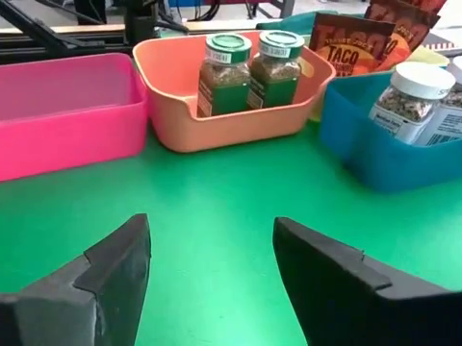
How wide does the hand have to open to take the green-lidded jar at (x=224, y=70)? I need it in cm. Digits only. 4.9
How long would a straight line from the blue tray at (x=394, y=166) to the green-lidded jar at (x=224, y=70) be? I need it in cm. Digits only. 17.9
In the actual world, the orange tray at (x=168, y=58) is how far from the orange-brown sachet at (x=350, y=38)? I need it in cm. Digits only. 20.8
Find which of the orange tray at (x=168, y=58) and the green-lidded jar at (x=224, y=70) lies farther from the camera. orange tray
What's the real length of the green-lidded jar at (x=224, y=70), longest dimension? I need it in cm. Digits only. 7.7
